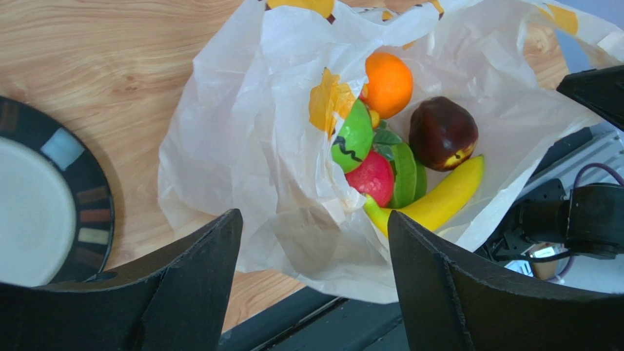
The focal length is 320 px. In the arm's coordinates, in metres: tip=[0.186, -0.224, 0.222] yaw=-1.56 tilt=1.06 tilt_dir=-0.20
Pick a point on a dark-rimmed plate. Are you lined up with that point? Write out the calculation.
Dark-rimmed plate: at (44, 197)
Going straight down, the gripper lands at: (248, 221)
Offset right in the image: about -0.184 m
Offset up in the image: about 0.018 m
Image right, in the arm's axes = (cos(yaw), sin(yaw)) = (cos(-1.56), sin(-1.56)) = (0.011, -1.000)
Image up, in the arm's axes = (-sin(yaw), cos(yaw)) = (1.000, 0.011)
Move = offset right * image right + offset up * image up = -0.184 * (0.011, -1.000) + 0.018 * (1.000, 0.011) = (0.016, 0.184) m
Target = tip + move = (0.186, -0.224) + (0.016, 0.184) = (0.202, -0.040) m
Distance to move = sqrt(0.016^2 + 0.184^2) = 0.185 m
Lined up (within 0.02 m)? 0.185 >= 0.02, so no
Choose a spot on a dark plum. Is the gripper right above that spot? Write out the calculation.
Dark plum: at (442, 133)
Going straight down, the gripper lands at: (248, 221)
Offset right in the image: about 0.186 m
Offset up in the image: about 0.094 m
Image right, in the arm's axes = (cos(yaw), sin(yaw)) = (cos(-1.56), sin(-1.56)) = (0.011, -1.000)
Image up, in the arm's axes = (-sin(yaw), cos(yaw)) = (1.000, 0.011)
Move = offset right * image right + offset up * image up = 0.186 * (0.011, -1.000) + 0.094 * (1.000, 0.011) = (0.096, -0.185) m
Target = tip + move = (0.186, -0.224) + (0.096, -0.185) = (0.282, -0.409) m
Distance to move = sqrt(0.096^2 + (-0.185)^2) = 0.208 m
Lined up (within 0.02 m)? 0.208 >= 0.02, so no
